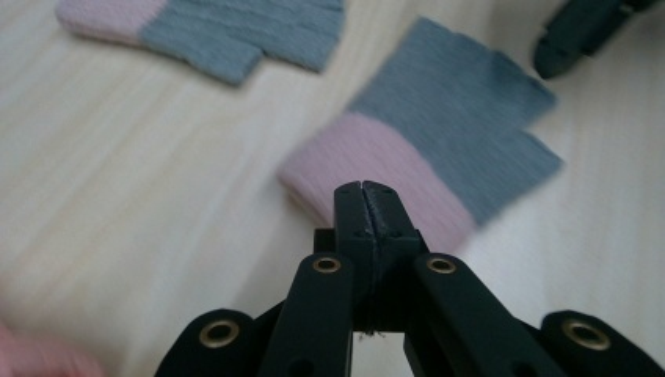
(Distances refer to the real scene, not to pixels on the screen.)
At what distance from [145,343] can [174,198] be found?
6.2 cm

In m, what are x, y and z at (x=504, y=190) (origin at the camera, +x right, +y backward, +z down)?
(0.085, -0.167, 0.002)

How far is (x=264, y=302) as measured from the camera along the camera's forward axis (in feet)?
0.46

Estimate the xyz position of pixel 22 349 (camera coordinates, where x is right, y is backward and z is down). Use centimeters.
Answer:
(-11.0, -12.1, 5.8)

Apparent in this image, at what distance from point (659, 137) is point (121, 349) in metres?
0.28

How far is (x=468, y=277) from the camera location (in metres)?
0.07

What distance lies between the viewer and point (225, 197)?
0.16 metres

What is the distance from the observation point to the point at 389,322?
0.08 meters

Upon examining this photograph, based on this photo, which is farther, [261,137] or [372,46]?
[372,46]

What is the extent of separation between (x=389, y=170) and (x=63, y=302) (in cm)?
14.8

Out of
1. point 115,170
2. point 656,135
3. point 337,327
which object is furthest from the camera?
point 656,135

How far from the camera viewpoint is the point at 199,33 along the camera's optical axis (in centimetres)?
20.2

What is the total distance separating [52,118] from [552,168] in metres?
0.26

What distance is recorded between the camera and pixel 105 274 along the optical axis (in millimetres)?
143

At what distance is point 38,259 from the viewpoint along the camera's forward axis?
0.475ft

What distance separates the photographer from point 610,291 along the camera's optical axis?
0.484ft

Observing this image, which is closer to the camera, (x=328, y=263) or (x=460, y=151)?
(x=328, y=263)
